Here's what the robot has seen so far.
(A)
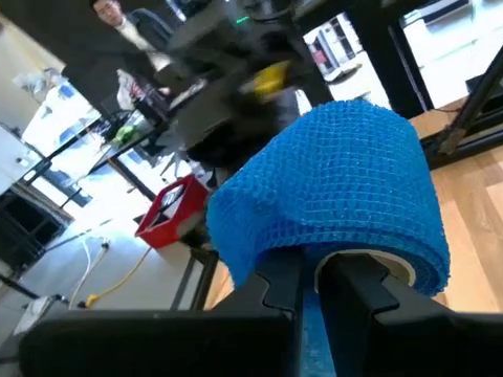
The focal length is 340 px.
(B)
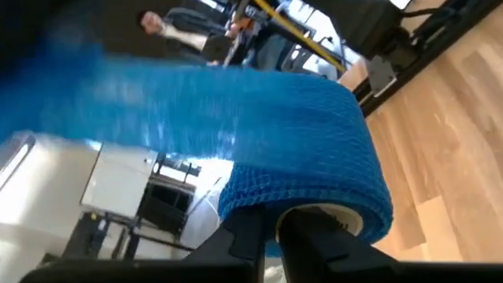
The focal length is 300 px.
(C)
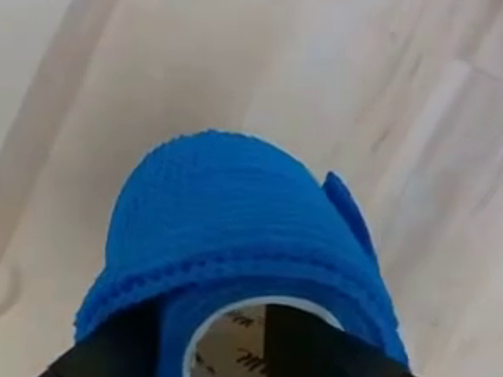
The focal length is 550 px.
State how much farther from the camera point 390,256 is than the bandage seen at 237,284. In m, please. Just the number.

0.08

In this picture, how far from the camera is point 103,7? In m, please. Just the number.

0.14

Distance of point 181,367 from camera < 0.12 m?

Yes

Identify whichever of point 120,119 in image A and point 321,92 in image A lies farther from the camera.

point 120,119 in image A

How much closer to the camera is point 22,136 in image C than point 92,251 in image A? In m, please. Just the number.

3.46

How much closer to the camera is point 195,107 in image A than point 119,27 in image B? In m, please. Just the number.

2.85

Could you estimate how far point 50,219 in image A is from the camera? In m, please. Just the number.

4.20

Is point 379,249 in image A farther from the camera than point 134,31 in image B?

No

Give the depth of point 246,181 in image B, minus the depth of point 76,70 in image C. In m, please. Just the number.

-0.05

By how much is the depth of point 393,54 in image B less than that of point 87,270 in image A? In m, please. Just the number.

2.79

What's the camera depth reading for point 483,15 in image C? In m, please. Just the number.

0.17

